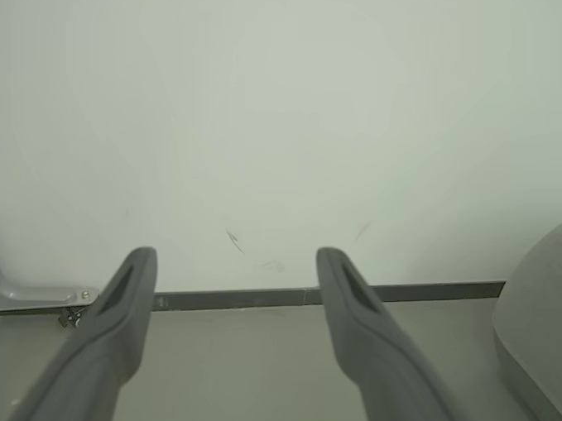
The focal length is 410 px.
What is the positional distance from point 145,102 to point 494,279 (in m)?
0.877

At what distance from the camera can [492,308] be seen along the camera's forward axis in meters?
0.982

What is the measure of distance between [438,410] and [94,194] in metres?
0.784

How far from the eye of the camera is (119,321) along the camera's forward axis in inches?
3.12

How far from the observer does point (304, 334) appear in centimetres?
85.0

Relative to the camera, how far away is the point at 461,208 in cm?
88.5

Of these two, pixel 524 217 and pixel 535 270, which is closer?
pixel 535 270

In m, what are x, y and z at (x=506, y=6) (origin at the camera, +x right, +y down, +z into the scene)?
(0.378, -0.344, 0.712)

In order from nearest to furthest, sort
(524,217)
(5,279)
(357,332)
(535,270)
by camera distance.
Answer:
1. (357,332)
2. (535,270)
3. (5,279)
4. (524,217)

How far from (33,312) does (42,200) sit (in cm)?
26.2

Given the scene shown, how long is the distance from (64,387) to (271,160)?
72.3cm

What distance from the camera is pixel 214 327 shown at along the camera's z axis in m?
0.841

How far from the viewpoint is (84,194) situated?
0.741 metres

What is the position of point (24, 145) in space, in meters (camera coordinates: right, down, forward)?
(-0.463, -0.118, 0.687)

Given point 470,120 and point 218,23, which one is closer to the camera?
point 218,23

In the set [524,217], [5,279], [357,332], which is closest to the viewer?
[357,332]

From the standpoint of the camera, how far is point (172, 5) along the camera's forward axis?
642 millimetres

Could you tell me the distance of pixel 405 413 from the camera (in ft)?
0.211

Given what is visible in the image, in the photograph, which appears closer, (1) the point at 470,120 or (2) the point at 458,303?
(1) the point at 470,120

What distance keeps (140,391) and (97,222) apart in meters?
0.334

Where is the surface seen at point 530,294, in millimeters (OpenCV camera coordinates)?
(393, 133, 655)

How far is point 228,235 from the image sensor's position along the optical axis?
2.720 feet

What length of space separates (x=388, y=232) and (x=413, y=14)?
16.54 inches
